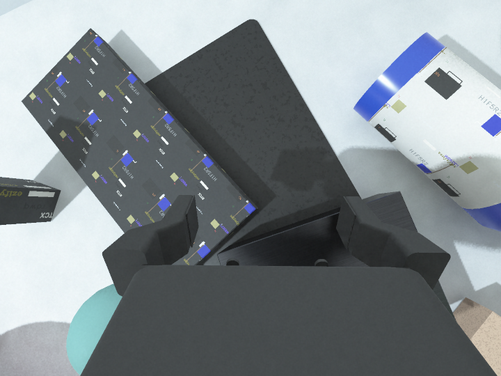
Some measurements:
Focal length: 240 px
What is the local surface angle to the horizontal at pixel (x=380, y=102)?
59 degrees
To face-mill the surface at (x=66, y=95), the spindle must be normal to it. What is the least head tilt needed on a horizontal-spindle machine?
90 degrees
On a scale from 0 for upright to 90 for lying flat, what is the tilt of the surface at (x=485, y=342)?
90 degrees
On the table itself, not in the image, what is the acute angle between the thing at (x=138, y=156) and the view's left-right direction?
47 degrees
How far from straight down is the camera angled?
10 degrees
